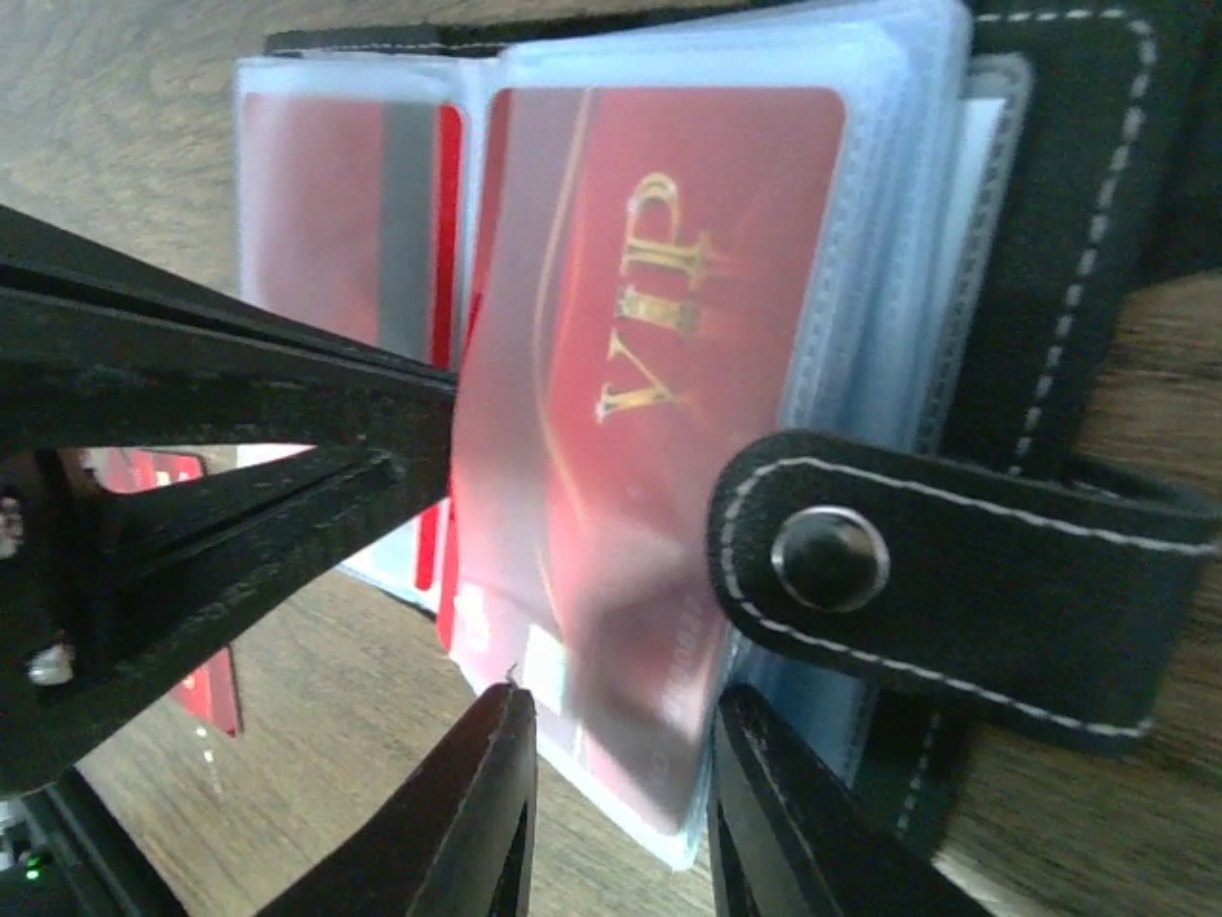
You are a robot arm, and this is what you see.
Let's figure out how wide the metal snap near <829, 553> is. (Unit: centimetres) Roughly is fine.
Roughly 1 cm.

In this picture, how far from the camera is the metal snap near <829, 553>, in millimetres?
Maybe 65 mm.

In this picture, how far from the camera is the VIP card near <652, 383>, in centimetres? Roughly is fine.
About 9 cm from the camera.

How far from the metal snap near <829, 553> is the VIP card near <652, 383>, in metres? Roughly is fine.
Somewhere around 0.03 m.

